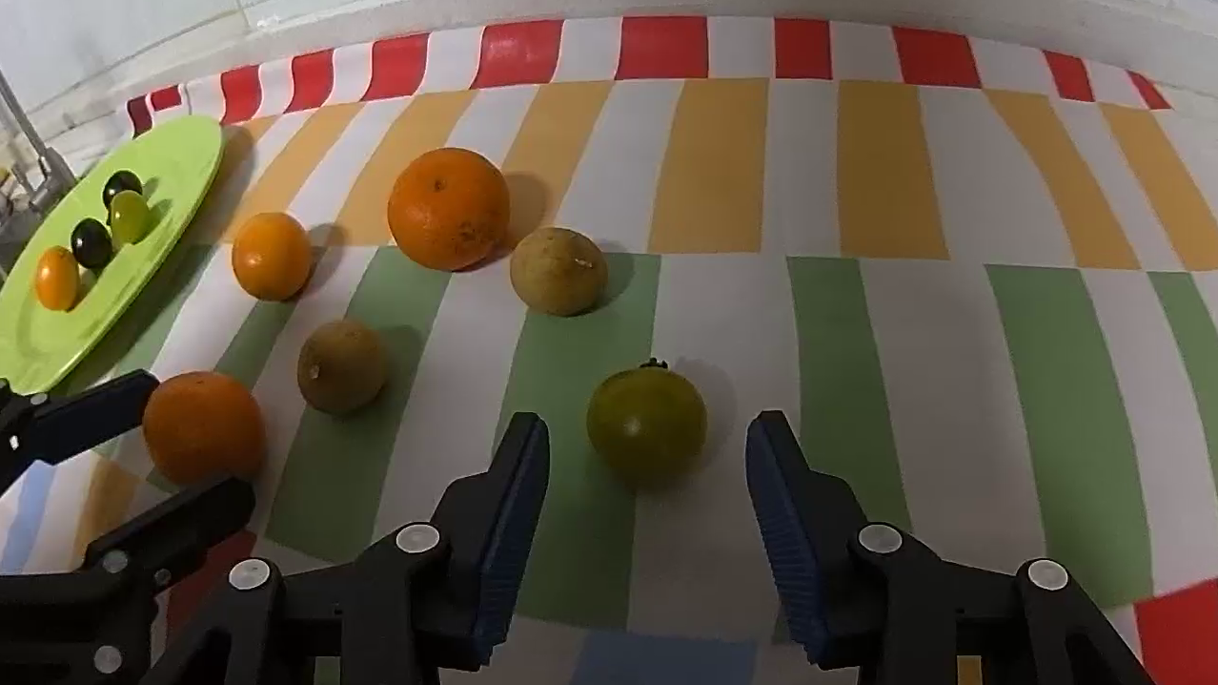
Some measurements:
After the orange located at column 450, row 204 and the green fruit located at column 646, row 415 trade places, the green fruit located at column 646, row 415 ends up on which side of where it started in the image, right or left?
Left
To set a cup at the far right of the pair in the image, next to which object should it go, the orange located at column 450, row 204 or the green fruit located at column 646, row 415?
The green fruit
